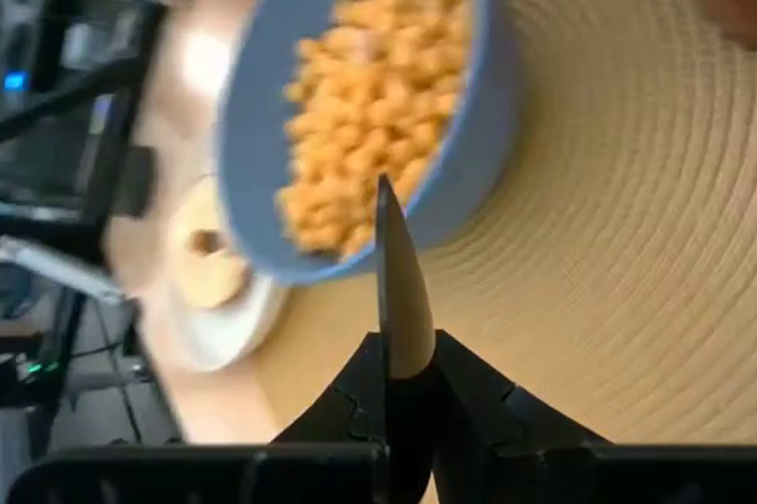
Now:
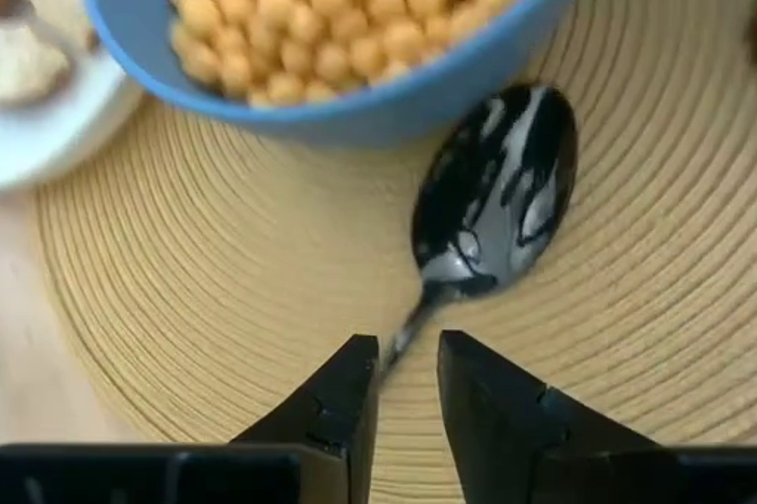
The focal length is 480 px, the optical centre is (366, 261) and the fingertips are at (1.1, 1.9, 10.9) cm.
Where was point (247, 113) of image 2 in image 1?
[340, 264]
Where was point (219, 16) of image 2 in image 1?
[307, 208]
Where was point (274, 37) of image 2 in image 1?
[343, 205]
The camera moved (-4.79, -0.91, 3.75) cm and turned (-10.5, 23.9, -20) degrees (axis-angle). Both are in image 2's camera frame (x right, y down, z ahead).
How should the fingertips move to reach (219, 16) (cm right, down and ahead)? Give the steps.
Same point in image 1: (307, 208)
Lens distortion: small
Corrected for the turn = (307, 208) rotated by (10.5, -23.9, 20) degrees = (120, 41)
Disparity in x = 120 - 219 = -99 px
Pixels from centre = 120 - 366 = -246 px
Depth = (focal length * move right - pixels from centre * move ahead) / disparity = (480 * (-4.79) - (-246) * 3.75) / (-99) = (-2299.2 - (-922.5)) / (-99) = -1376.7 / (-99) = 13.9 cm
Right of the camera = (x - centre x) * depth / focal length = (219 - 366) * 13.9 / 480 = -4.3 cm
Down from the camera = (y - centre y) * depth / focal length = (16 - 261) * 13.9 / 480 = -7.1 cm
Offset = (right, down, depth) - fingertips = (-4.3, -7.1, 13.9) - (1.1, 1.9, 10.9) = (-5.4, -9.0, 3.0) cm
Between the fingers? no
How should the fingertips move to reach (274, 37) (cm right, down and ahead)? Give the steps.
Same point in image 1: (343, 205)
Lens distortion: small
Corrected for the turn = (343, 205) rotated by (10.5, -23.9, 20) degrees = (166, 58)
Disparity in x = 166 - 274 = -108 px
Pixels from centre = 166 - 366 = -200 px
Depth = (focal length * move right - pixels from centre * move ahead) / disparity = (480 * (-4.79) - (-200) * 3.75) / (-108) = (-2299.2 - (-750)) / (-108) = -1549.2 / (-108) = 14.3 cm
Right of the camera = (x - centre x) * depth / focal length = (274 - 366) * 14.3 / 480 = -2.7 cm
Down from the camera = (y - centre y) * depth / focal length = (37 - 261) * 14.3 / 480 = -6.7 cm
Offset = (right, down, depth) - fingertips = (-2.7, -6.7, 14.3) - (1.1, 1.9, 10.9) = (-3.8, -8.6, 3.4) cm
Between the fingers? no
